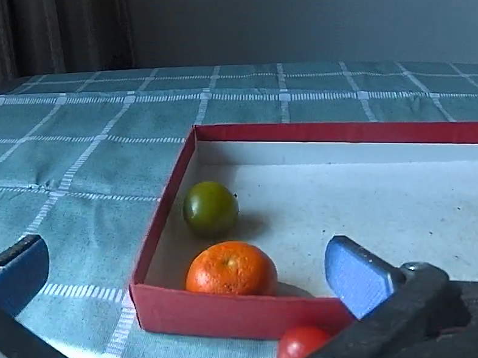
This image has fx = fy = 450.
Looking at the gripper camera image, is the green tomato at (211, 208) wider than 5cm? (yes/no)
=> no
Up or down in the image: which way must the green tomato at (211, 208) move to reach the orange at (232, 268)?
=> down
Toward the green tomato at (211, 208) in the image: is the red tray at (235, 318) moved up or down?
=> up
